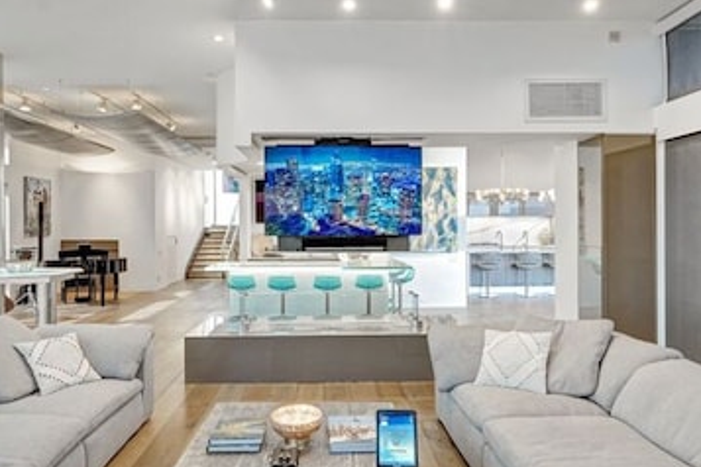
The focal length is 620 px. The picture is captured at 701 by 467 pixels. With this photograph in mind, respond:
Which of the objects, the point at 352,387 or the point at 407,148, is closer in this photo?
the point at 352,387

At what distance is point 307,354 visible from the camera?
556 centimetres

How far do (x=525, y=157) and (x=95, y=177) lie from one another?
28.1 ft

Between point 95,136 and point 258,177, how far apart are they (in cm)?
301

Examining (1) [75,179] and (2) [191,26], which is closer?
(2) [191,26]

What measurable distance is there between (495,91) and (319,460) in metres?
4.10

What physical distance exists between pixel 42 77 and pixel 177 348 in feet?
12.7

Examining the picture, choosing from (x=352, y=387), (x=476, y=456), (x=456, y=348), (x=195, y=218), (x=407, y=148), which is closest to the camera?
(x=476, y=456)

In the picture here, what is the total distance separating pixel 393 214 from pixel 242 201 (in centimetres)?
523

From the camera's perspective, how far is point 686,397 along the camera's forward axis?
9.33 feet

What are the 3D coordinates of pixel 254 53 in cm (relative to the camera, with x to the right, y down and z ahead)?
(-89, -167, 573)

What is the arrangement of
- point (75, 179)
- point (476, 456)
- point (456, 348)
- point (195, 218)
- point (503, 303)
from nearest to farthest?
point (476, 456)
point (456, 348)
point (503, 303)
point (75, 179)
point (195, 218)

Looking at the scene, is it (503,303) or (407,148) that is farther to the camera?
(503,303)

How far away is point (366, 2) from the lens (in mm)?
5249

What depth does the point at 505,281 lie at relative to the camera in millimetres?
12162

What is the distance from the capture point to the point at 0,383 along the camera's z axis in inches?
139

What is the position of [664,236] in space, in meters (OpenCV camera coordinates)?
(2.99, 0.02, 5.99)

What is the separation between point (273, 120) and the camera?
5.74 metres

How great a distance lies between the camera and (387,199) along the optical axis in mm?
6497

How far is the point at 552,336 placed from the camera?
157 inches

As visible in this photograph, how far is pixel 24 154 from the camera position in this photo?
11.3m

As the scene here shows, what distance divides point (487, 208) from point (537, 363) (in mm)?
8379

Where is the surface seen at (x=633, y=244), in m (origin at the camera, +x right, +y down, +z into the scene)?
(2.75, 0.10, 6.12)
